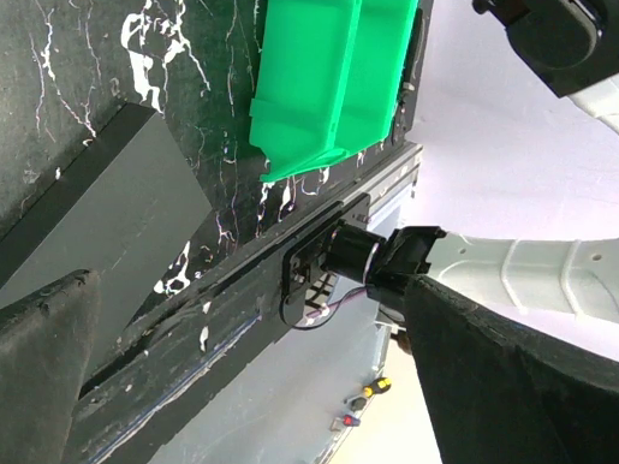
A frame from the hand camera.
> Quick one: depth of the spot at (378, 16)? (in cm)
Depth: 45.5 cm.
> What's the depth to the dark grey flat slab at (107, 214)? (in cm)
Around 28.9 cm.
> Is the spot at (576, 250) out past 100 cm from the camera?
No.
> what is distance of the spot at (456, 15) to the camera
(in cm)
About 72.0 cm from the camera.
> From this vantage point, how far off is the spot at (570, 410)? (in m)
Around 0.075 m.
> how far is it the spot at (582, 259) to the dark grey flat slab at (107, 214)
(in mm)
378 mm
